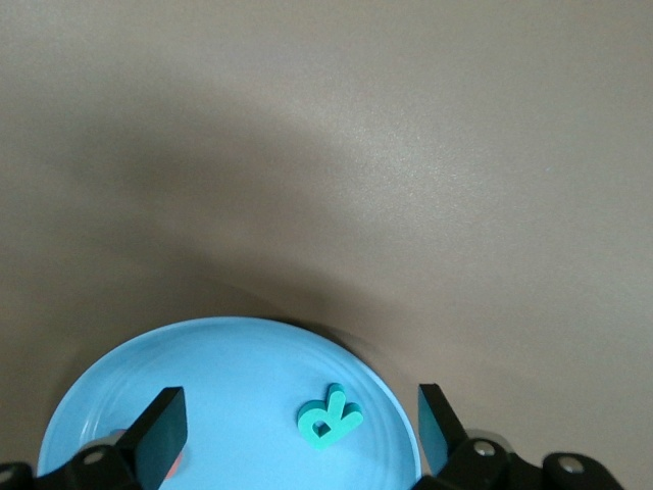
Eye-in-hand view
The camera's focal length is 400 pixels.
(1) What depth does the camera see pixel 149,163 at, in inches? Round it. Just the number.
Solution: 8
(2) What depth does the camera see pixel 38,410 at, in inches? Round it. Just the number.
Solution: 8
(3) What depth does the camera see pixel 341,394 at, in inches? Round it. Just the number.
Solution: 8
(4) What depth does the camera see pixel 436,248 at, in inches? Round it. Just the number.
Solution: 8
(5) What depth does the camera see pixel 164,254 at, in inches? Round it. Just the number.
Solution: 8
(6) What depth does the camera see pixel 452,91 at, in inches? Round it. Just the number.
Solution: 8
